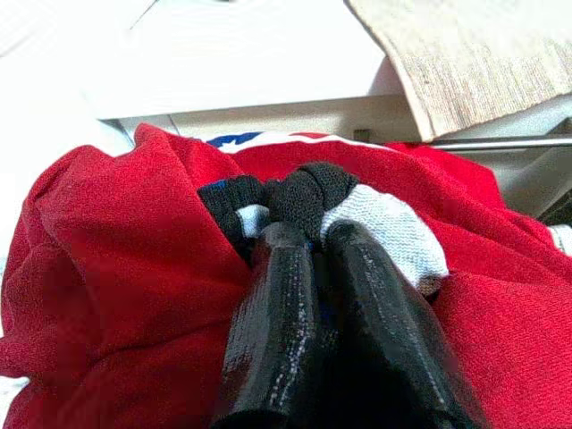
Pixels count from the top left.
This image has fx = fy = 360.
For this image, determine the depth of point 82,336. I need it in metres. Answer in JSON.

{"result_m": 0.105}

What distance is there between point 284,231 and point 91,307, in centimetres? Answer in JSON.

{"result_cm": 6.6}

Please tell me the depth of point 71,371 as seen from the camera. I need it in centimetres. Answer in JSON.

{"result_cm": 10.4}

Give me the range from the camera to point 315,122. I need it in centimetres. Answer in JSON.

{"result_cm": 36.7}

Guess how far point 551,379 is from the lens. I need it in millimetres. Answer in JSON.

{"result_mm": 78}

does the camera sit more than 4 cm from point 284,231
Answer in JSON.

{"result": true}

